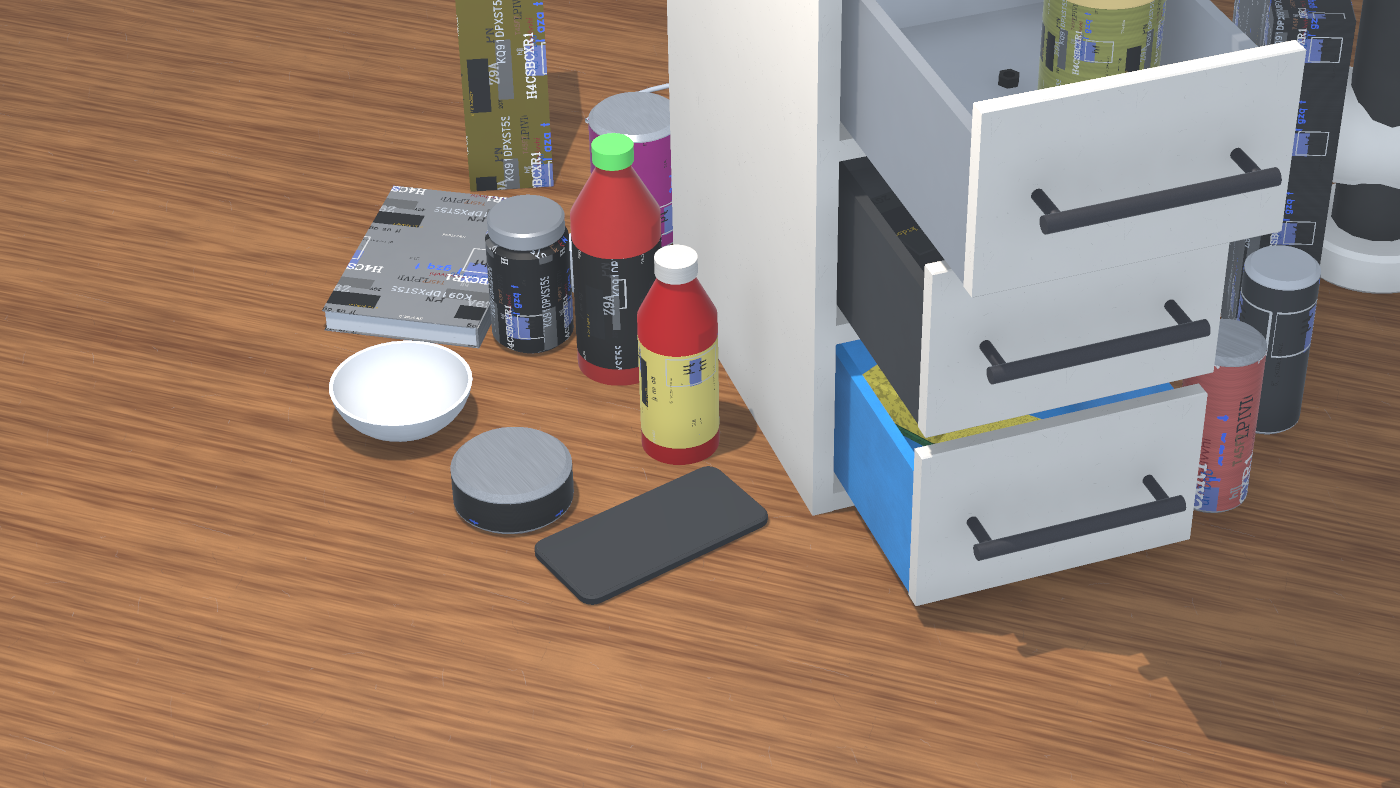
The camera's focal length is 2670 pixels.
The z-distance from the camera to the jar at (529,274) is 1.97 metres.
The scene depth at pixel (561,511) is 1.86 metres.
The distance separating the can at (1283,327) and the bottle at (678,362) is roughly 0.42 metres.
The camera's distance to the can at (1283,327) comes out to 1.87 metres.
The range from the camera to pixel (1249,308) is 1.87 metres.
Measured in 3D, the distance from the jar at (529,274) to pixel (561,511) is 0.21 metres.
